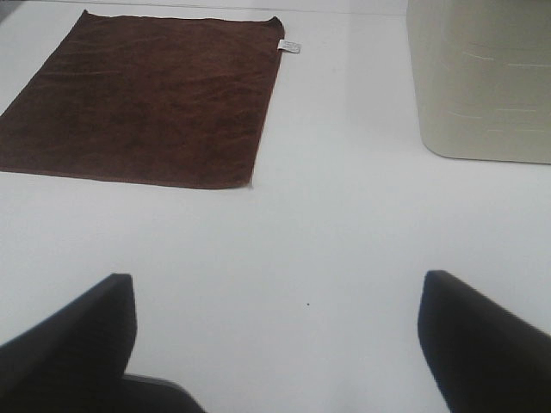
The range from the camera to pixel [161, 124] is 0.52 m.
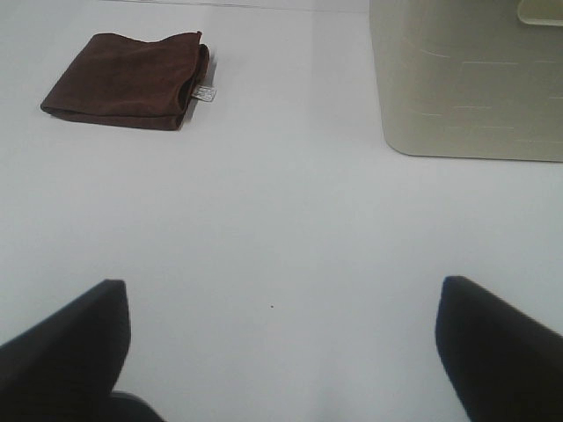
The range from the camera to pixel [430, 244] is 0.41 m.
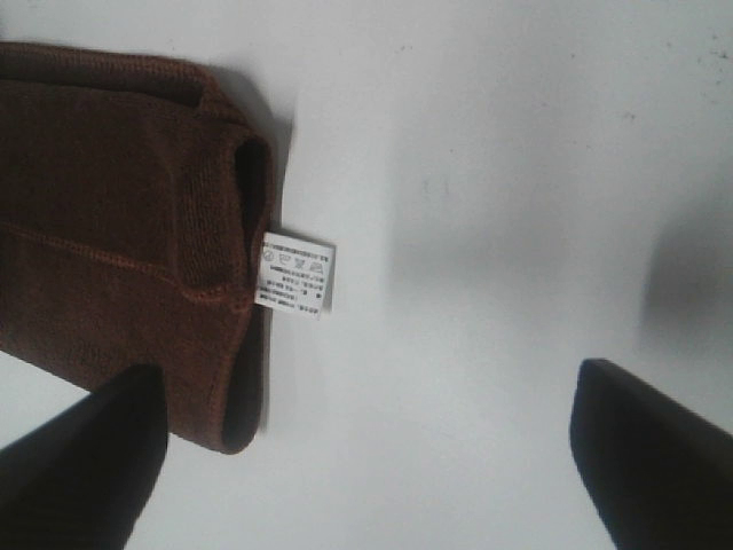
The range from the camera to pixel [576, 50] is 0.14 m.
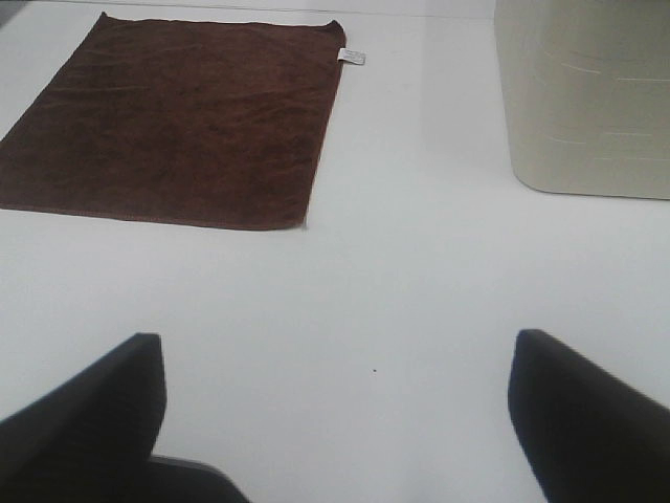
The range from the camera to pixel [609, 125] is 0.40 m.
